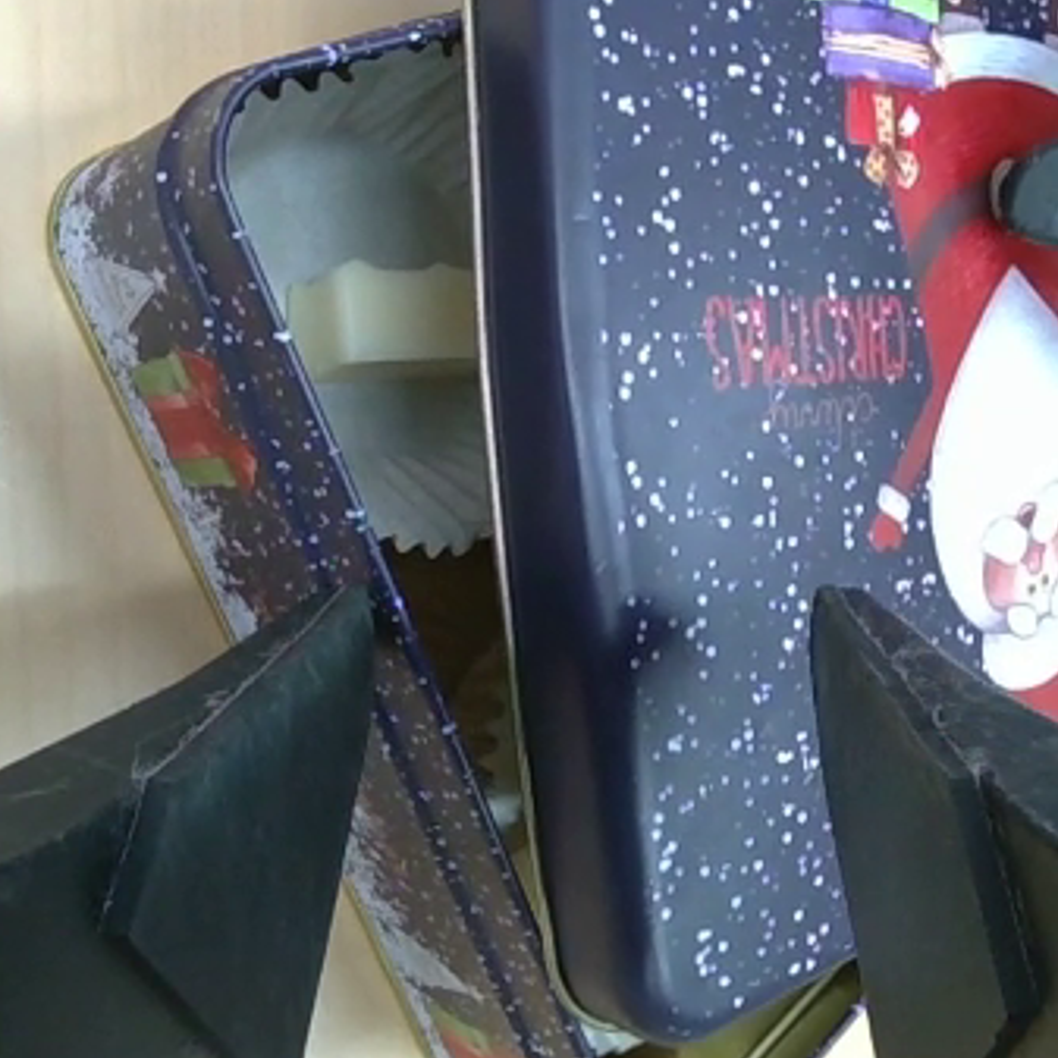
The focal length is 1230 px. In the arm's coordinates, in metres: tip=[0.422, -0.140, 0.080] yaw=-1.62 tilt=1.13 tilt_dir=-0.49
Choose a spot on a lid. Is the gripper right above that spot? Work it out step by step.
Lid: at (767, 32)
Spot straight below the gripper: (591, 609)
Offset right in the image: about 0.024 m
Offset up in the image: about 0.077 m
Image right, in the arm's axes = (cos(yaw), sin(yaw)) = (cos(-1.62), sin(-1.62)) = (-0.049, -0.999)
Image up, in the arm's axes = (-sin(yaw), cos(yaw)) = (0.999, -0.049)
Move = offset right * image right + offset up * image up = 0.024 * (-0.049, -0.999) + 0.077 * (0.999, -0.049) = (0.076, -0.028) m
Goal = tip + move = (0.422, -0.140) + (0.076, -0.028) = (0.498, -0.168) m
Length of the move = sqrt(0.076^2 + (-0.028)^2) = 0.081 m
Lined up (within 0.02 m)? 0.081 >= 0.02, so no
